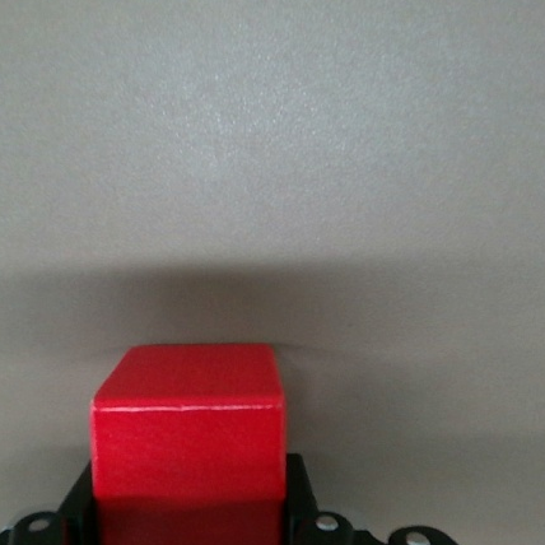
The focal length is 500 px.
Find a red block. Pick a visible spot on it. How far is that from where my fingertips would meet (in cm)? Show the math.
Where the fingertips would meet: pixel (195, 480), depth ≈ 16.4 cm
Red block: pixel (187, 418), depth ≈ 11.5 cm
Ahead = object depth - fingertip depth = 11.5 - 16.4 = -4.9 cm
Right of the fingertips ≈ 0.1 cm
Down from the fingertips ≈ -3.3 cm
Distance = sqrt(ahead^2 + right^2 + down^2) = sqrt((-4.9)^2 + 0.1^2 + (-3.3)^2) = 5.9 cm
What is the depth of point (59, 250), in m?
0.159
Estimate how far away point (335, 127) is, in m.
0.150
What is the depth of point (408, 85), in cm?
14.7
